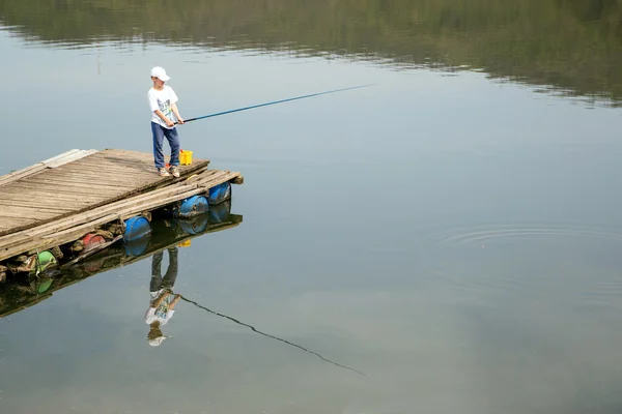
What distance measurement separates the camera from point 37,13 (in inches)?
1924

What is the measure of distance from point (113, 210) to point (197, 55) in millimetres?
21836

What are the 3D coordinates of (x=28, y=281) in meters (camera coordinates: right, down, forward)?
(-3.97, 1.04, 14.37)

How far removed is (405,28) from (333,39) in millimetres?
4129

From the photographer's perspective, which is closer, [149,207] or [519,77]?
[149,207]

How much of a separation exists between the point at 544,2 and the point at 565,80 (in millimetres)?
17306

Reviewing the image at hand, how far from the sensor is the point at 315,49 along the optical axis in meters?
39.2

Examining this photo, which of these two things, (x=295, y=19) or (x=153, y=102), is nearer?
(x=153, y=102)

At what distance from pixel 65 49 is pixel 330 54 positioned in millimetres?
10026

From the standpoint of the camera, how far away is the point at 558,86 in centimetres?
3077

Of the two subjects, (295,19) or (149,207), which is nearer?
(149,207)

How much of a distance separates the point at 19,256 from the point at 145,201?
2.84m

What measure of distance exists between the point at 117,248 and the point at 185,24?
1228 inches

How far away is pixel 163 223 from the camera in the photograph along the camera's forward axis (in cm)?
1755

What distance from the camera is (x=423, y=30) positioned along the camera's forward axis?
4300cm

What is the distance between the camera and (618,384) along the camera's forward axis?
1143 cm

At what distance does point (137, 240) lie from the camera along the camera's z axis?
54.1ft

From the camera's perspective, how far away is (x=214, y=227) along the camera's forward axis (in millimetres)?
17375

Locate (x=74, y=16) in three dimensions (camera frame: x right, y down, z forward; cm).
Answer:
(-1124, -908, 4853)

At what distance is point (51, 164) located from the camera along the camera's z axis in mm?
18344

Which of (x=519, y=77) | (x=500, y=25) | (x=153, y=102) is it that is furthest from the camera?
(x=500, y=25)

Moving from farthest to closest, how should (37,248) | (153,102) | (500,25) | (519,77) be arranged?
(500,25) > (519,77) > (153,102) > (37,248)

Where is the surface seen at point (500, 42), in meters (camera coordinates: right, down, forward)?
(7.27, -6.32, 39.31)
